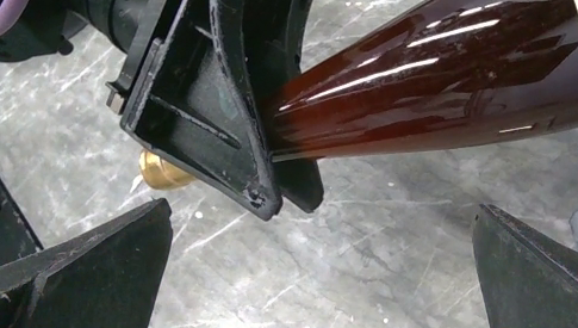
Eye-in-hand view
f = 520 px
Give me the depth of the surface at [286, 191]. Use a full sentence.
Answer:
Seen from the camera, the surface at [286, 191] lies at a depth of 271 mm.
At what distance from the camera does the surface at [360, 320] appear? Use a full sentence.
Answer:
From where the picture was taken, the surface at [360, 320] is about 353 mm away.
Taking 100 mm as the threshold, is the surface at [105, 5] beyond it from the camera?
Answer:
yes
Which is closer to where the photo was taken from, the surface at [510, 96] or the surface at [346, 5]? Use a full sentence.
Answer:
Of the surface at [510, 96] and the surface at [346, 5], the camera is closer to the surface at [510, 96].
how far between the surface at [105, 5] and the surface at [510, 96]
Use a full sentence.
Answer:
The distance separating the surface at [105, 5] and the surface at [510, 96] is roughly 212 mm.
